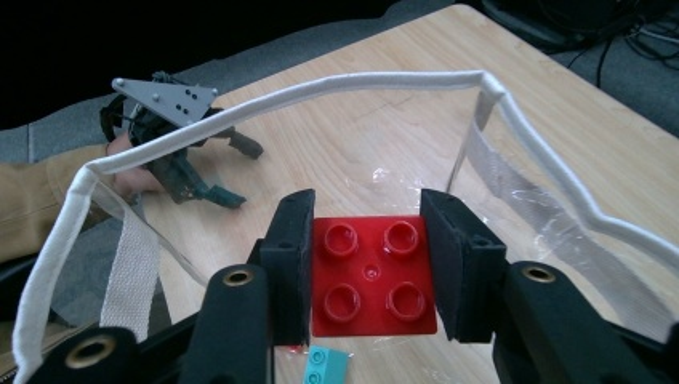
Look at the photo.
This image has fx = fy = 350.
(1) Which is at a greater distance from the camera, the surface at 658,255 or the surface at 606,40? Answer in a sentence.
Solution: Comparing the surface at 606,40 and the surface at 658,255, the more distant object is the surface at 606,40.
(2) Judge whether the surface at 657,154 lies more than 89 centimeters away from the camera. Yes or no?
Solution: no
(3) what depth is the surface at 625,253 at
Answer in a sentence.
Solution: From the viewpoint of this photo, the surface at 625,253 is 34.2 centimeters away.
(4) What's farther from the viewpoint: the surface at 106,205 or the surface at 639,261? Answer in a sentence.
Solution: Comparing how far the surface at 106,205 and the surface at 639,261 are from the camera, the farther is the surface at 639,261.
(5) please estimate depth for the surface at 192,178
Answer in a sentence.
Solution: The range from the camera to the surface at 192,178 is 35.8 centimeters.
